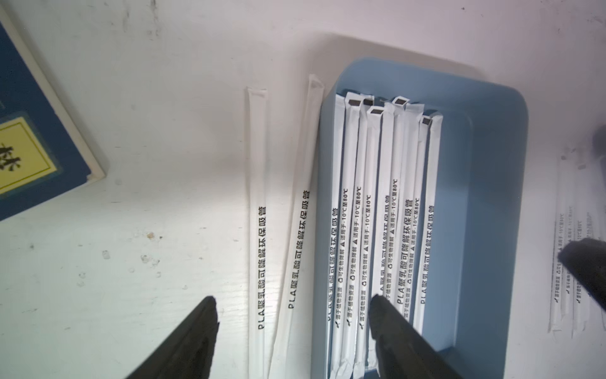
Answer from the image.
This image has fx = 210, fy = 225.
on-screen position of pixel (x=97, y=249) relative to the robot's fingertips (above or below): Above.
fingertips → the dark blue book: 6.2 in.
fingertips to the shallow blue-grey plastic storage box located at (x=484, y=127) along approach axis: 5.9 in.
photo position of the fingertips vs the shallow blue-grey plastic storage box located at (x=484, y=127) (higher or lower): Lower.
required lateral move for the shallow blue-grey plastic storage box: Right.
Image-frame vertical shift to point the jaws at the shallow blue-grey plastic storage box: Up.
